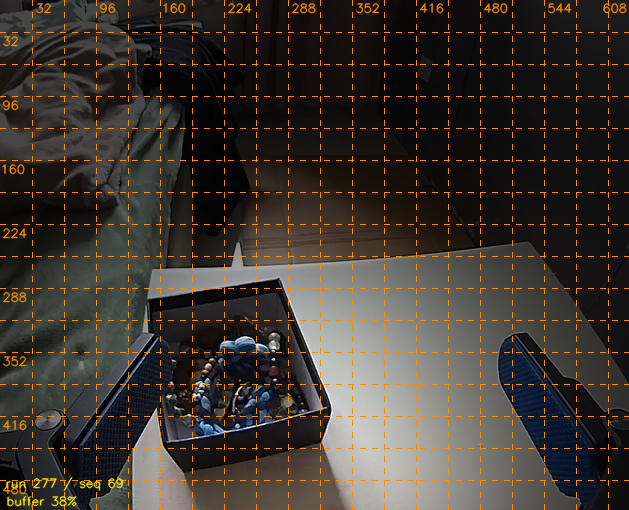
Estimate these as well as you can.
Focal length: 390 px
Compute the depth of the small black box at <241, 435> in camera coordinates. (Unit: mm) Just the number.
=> 210
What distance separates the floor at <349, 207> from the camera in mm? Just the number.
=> 1228
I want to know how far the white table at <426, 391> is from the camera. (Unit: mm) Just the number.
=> 297
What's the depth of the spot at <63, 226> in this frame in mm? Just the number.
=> 396
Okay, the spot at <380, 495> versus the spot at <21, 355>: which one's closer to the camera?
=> spot at <380, 495>
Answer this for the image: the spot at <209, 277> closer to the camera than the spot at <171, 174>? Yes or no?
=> Yes
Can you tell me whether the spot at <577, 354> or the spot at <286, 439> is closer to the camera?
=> spot at <286, 439>
